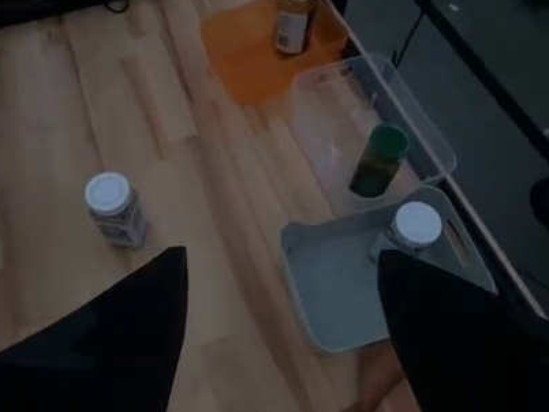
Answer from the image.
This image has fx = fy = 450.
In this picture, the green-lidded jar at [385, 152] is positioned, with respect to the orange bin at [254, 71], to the right.
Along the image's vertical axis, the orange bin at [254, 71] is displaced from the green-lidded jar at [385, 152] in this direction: up.
